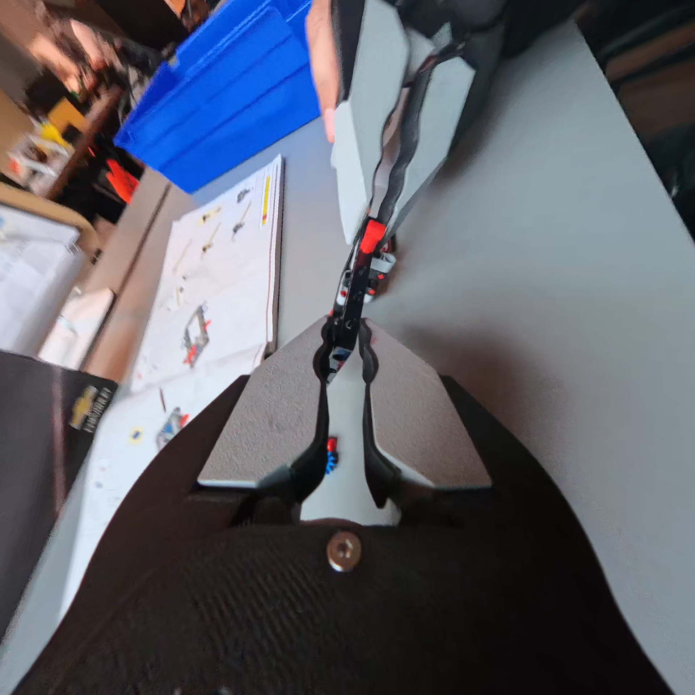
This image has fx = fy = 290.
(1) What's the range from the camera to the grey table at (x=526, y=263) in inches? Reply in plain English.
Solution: Roughly 6.5 inches from the viewpoint.
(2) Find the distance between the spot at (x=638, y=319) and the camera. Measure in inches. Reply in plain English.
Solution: That's 5.1 inches.
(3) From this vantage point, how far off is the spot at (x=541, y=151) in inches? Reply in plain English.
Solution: It's 7.4 inches away.
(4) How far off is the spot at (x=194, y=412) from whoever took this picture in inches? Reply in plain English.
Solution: 9.4 inches.
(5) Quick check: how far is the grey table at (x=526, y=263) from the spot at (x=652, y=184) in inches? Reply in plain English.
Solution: Around 2.7 inches, point to point.
